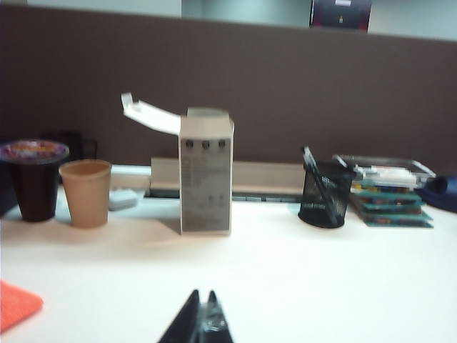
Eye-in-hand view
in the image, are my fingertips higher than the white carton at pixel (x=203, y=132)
no

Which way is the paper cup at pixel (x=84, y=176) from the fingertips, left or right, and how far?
left: 0.212 meters

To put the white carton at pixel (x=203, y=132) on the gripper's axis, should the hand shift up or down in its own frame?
down

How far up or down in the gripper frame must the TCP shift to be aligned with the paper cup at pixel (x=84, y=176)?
down: 0.156 meters

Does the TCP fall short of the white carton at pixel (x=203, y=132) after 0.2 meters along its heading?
yes

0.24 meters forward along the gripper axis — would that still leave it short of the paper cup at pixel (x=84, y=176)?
yes

